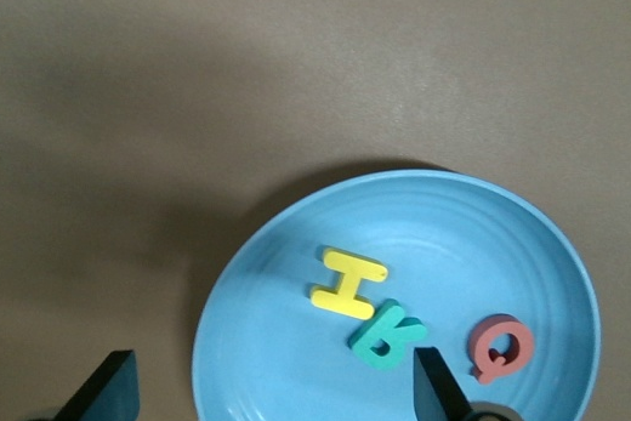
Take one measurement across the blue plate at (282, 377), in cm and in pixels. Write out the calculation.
Actual size: about 18.8 cm
Edges: (200, 321), (600, 321)
Size in the image = 600 - 200 = 400 px
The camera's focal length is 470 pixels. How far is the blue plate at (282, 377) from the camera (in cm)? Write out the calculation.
Distance from the camera = focal length * actual size / size in the image = 470 * 18.8 / 400 = 22.1 cm
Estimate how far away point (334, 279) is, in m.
0.230
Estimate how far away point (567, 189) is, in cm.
23.7
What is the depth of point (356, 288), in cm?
22.5
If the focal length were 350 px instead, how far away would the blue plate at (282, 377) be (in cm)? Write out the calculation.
Distance from the camera = focal length * actual size / size in the image = 350 * 18.8 / 400 = 16.4 cm
